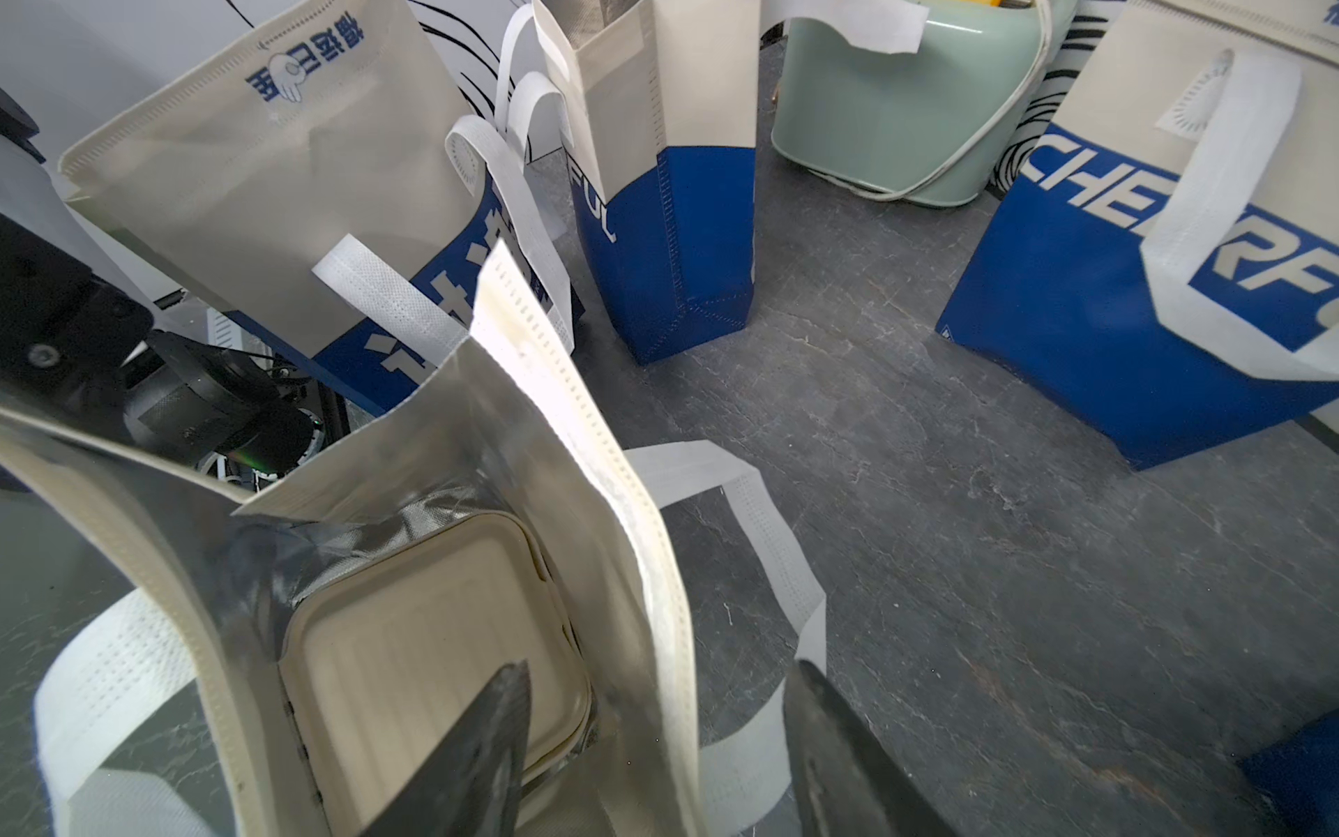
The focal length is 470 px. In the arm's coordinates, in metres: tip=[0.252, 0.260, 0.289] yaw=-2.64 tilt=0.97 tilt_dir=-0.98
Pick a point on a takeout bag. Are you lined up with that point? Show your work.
Takeout bag: at (286, 152)
Spot straight below the gripper: (706, 689)
Error right in the image ≈ -0.162 m
Error up in the image ≈ 0.187 m
Image right, in the arm's axes = (cos(yaw), sin(yaw)) = (cos(-2.64), sin(-2.64)) = (-0.877, -0.481)
Image up, in the arm's axes = (-sin(yaw), cos(yaw)) = (0.481, -0.877)
Move = error right × image right + error up × image up = -0.162 × (-0.877, -0.481) + 0.187 × (0.481, -0.877) = (0.232, -0.086) m
New position = tip + move = (0.252, 0.260) + (0.232, -0.086) = (0.484, 0.174) m
Length of the move = √(0.232² + (-0.086)²) = 0.247 m
Lined up (within 0.02 m)? 0.247 ≥ 0.02, so no
